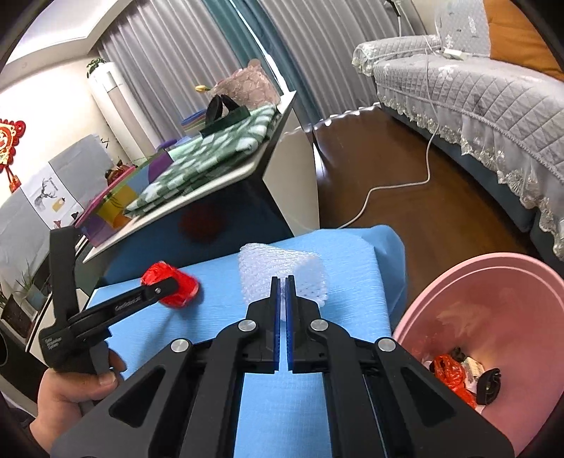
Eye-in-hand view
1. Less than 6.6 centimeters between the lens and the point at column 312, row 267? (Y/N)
N
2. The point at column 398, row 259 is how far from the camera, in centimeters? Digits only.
27.8
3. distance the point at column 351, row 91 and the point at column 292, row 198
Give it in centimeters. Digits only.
186.7
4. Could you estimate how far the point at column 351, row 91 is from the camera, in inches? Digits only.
62.7
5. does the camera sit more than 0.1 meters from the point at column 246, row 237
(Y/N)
Y
